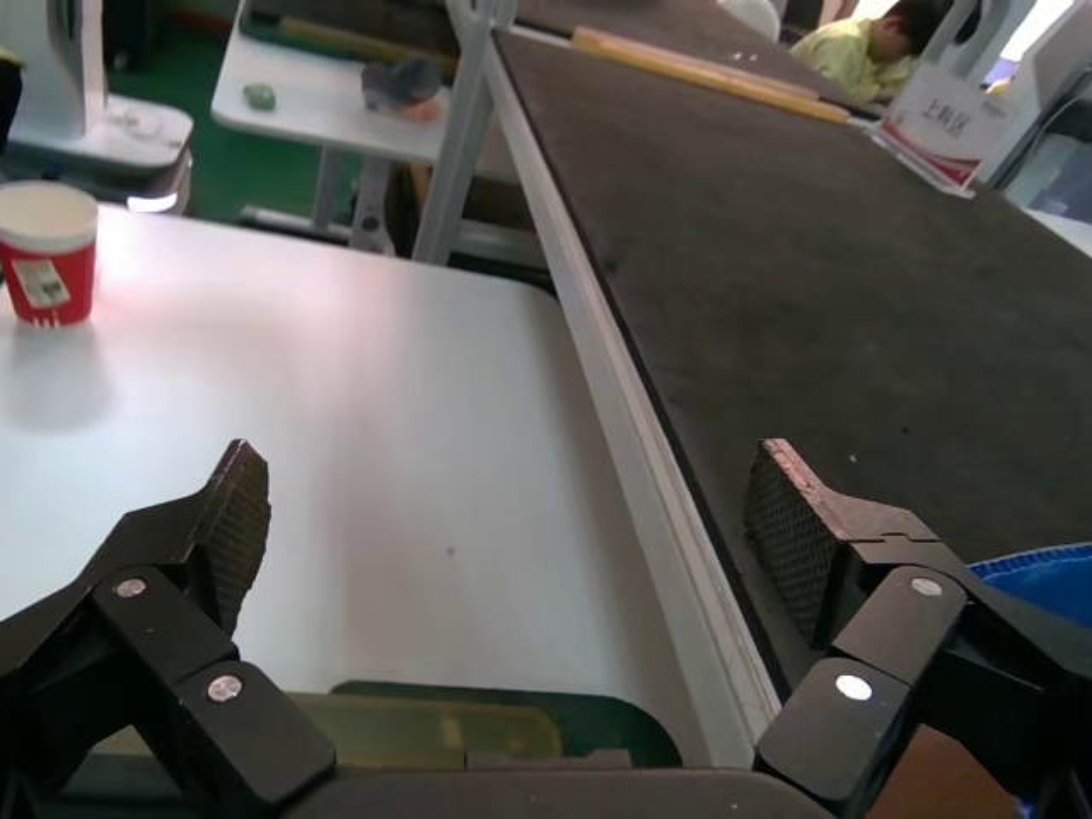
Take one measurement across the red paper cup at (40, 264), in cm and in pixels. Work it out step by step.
Real size ≈ 12.1 cm
Edges: (40, 181), (40, 325)
Size in pixels = 325 - 181 = 144 px
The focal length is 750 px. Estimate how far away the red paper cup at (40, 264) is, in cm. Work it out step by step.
Distance from the camera = focal length · real size / size in pixels = 750 · 12.1 / 144 = 63.0 cm
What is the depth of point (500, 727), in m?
0.443
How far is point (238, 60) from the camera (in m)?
1.415
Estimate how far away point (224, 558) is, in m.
0.121
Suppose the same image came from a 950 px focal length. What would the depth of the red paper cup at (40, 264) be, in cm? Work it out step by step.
Distance from the camera = focal length · real size / size in pixels = 950 · 12.1 / 144 = 79.8 cm
